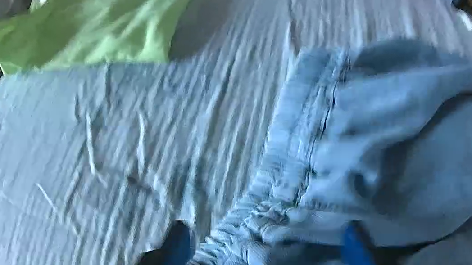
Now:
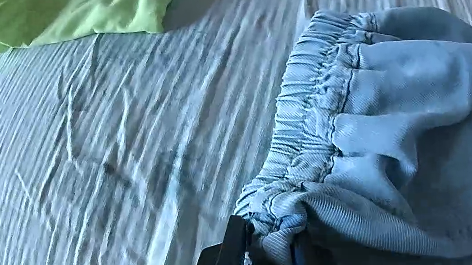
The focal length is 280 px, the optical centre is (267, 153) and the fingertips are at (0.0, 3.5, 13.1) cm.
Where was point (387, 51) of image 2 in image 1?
[356, 93]
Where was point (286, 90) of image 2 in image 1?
[276, 124]
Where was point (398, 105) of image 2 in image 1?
[364, 132]
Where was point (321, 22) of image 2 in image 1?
[305, 65]
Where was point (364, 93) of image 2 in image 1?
[337, 125]
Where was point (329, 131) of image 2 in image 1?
[308, 155]
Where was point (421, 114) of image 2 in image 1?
[383, 136]
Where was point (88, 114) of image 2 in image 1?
[106, 133]
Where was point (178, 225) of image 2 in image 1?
[196, 222]
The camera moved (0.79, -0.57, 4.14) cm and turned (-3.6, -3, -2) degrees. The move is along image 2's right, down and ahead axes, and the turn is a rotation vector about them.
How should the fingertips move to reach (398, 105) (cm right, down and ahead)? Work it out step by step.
In image 1: (364, 132)
Lens distortion: too large to triangulate
Depth ≈ 14.6 cm
Right of the camera ≈ 7.5 cm
Down from the camera ≈ -2.8 cm
Offset = (right, down, depth) - fingertips = (7.5, -2.8, 14.6) - (0.0, 3.5, 13.1) = (7.5, -6.3, 1.5) cm
Between the fingers? no
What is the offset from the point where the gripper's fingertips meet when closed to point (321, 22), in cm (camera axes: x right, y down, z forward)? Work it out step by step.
In image 1: (305, 65)
Lens distortion: too large to triangulate
Depth ≈ 17.9 cm
Right of the camera ≈ 3.8 cm
Down from the camera ≈ -9.2 cm
Offset = (right, down, depth) - fingertips = (3.8, -9.2, 17.9) - (0.0, 3.5, 13.1) = (3.8, -12.7, 4.8) cm
Between the fingers? no
